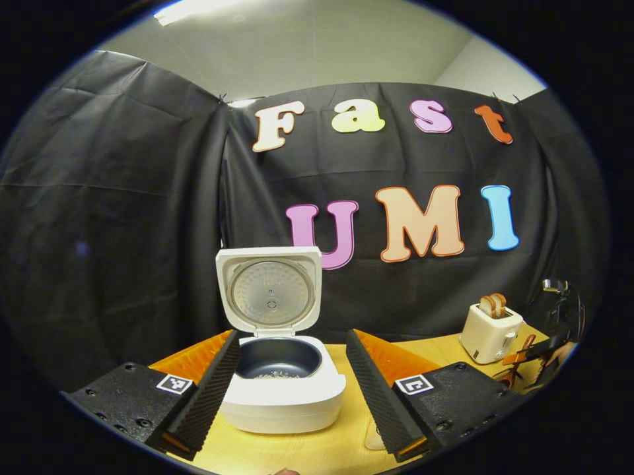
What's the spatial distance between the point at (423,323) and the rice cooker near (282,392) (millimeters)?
697 mm

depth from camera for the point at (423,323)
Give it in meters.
Looks like 0.73 m.

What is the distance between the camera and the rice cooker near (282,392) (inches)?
Looks like 10 in.

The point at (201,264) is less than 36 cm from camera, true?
No

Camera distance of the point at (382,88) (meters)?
Roughly 0.75 m.

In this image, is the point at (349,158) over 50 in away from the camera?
No

